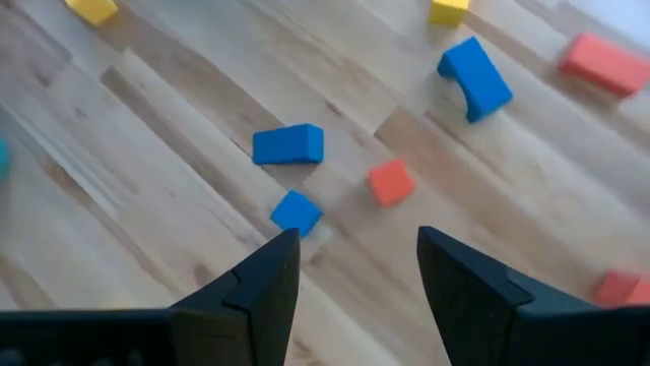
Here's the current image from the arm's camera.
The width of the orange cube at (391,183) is 33 mm.
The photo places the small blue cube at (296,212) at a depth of 266 mm.
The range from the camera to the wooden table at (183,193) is 308 mm.
